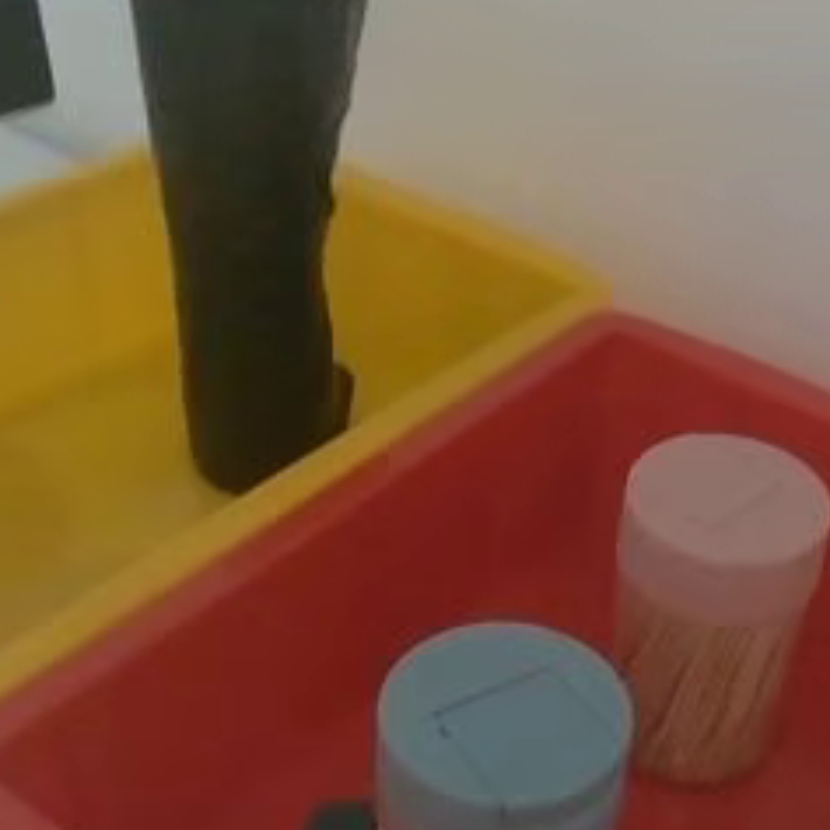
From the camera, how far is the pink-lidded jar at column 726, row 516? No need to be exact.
about 0.32 m
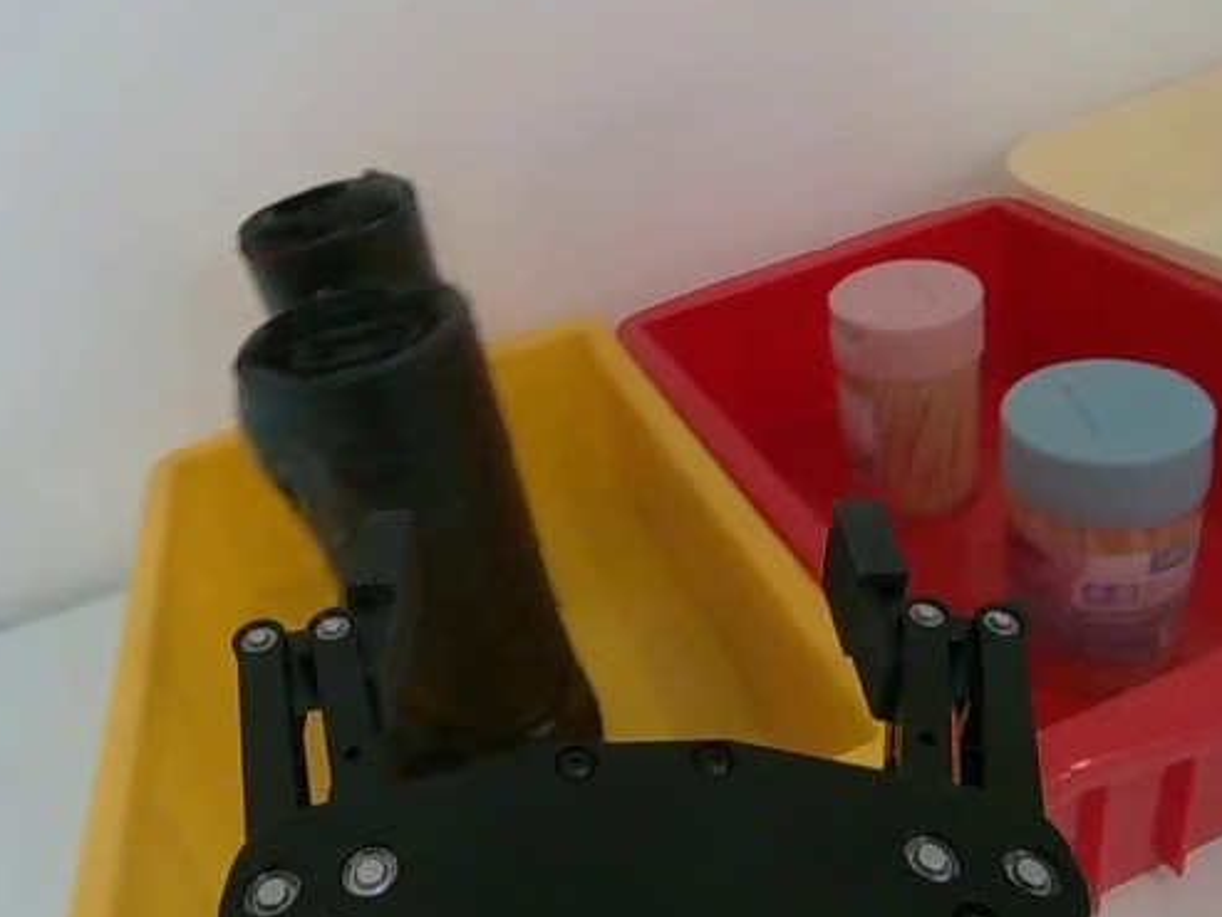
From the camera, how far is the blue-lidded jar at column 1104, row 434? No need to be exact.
about 0.24 m
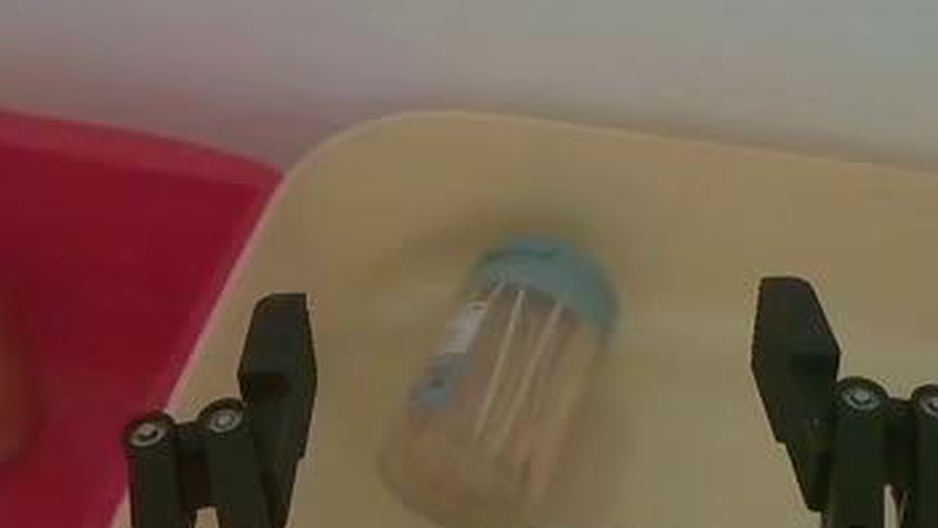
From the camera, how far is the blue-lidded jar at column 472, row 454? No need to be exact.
about 0.31 m
